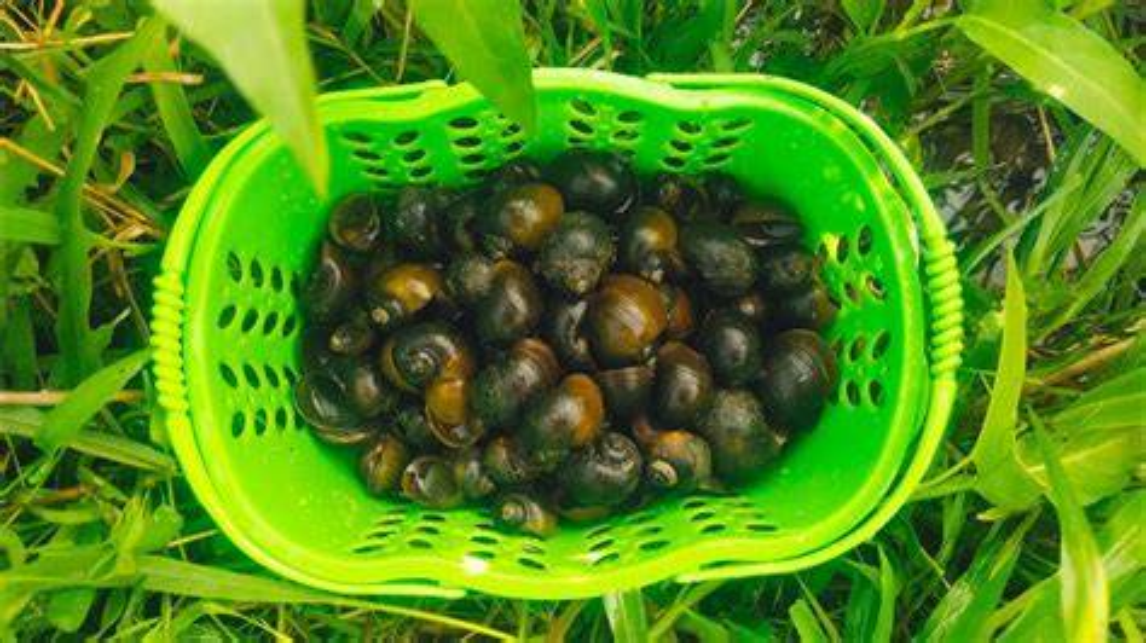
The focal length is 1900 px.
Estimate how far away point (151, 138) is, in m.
0.772
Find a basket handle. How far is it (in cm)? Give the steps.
Position in the image: (905, 182)
Opposite edges: (770, 76), (961, 361)
Span in the image = sqrt((961 - 770)^2 + (361 - 76)^2) = 343 px
Real span ≈ 12.5 cm
Depth = focal length * real span / span in the image = 1900 * 12.5 / 343 = 69.2 cm
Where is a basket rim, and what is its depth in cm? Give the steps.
Position in the image: (866, 528)
Opposite edges: (163, 346), (961, 317)
Span in the image = sqrt((961 - 163)^2 + (346 - 317)^2) = 799 px
Real span ≈ 29.1 cm
Depth = focal length * real span / span in the image = 1900 * 29.1 / 799 = 69.2 cm
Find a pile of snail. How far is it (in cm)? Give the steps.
Position in the image: (562, 339)
Opposite edges: (305, 349), (828, 325)
Span in the image = sqrt((828 - 305)^2 + (349 - 325)^2) = 524 px
Real span ≈ 20.3 cm
Depth = focal length * real span / span in the image = 1900 * 20.3 / 524 = 73.6 cm
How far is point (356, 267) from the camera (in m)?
0.767
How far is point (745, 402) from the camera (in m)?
0.730
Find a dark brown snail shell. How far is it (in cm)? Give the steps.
Position in the image: (796, 378)
Opposite edges: (789, 429), (806, 332)
Span in the image = sqrt((806 - 789)^2 + (429 - 332)^2) = 98 px
Real span ≈ 3.8 cm
Depth = focal length * real span / span in the image = 1900 * 3.8 / 98 = 73.7 cm
